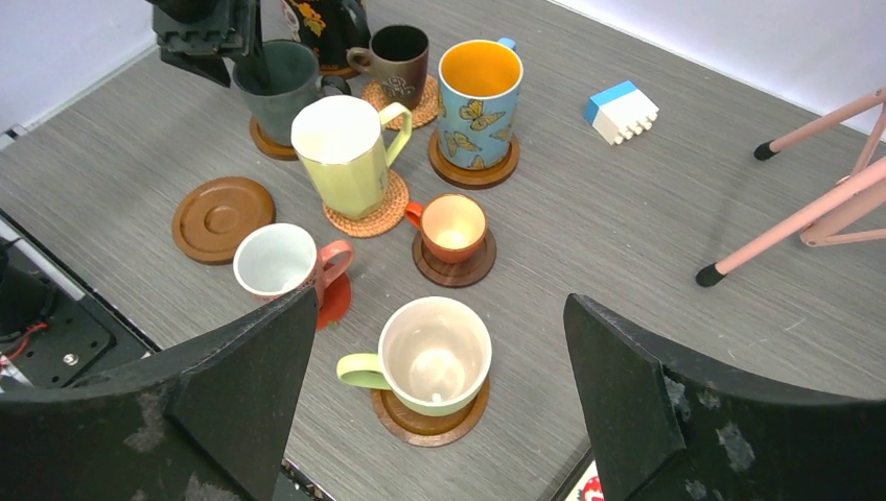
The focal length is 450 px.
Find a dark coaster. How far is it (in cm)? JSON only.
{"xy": [450, 276], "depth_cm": 46.7}
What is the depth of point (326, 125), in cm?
41.4
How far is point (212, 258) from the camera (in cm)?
47.1
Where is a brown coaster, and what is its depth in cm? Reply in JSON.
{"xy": [422, 430], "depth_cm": 39.6}
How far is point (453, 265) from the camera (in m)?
0.471
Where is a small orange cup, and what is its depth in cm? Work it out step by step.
Location: (450, 219)
Endpoints: (434, 199), (472, 254)
Size in pixels = √((472 − 434)² + (254 − 199)²) = 67 px
Physical size ≈ 6.8 cm
Depth = focal length × physical size / size in pixels = 450 × 6.8 / 67 = 45.7 cm
